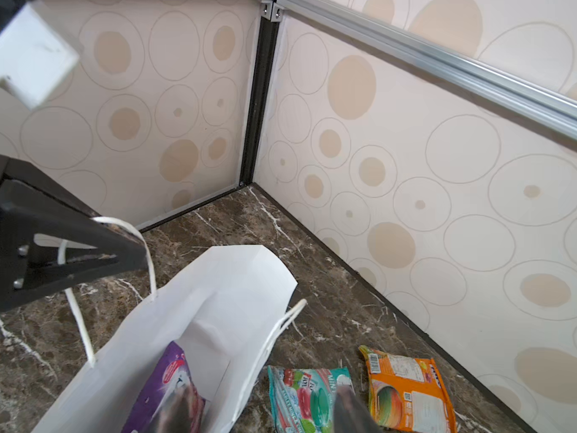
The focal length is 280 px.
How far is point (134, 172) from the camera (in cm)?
61.0
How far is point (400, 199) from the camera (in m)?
0.568
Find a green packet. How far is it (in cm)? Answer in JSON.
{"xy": [301, 389], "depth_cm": 46.2}
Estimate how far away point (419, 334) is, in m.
0.619
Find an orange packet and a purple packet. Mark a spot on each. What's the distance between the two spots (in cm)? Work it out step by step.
Orange packet: at (408, 399), depth ≈ 48.4 cm
Purple packet: at (169, 377), depth ≈ 30.0 cm
Difference across the image ≈ 37.0 cm
Depth difference = 48.4 - 30.0 = 18.4 cm
Distance = √(difference across the image² + depth difference²) = √(37.0² + 18.4²) = 41.3 cm
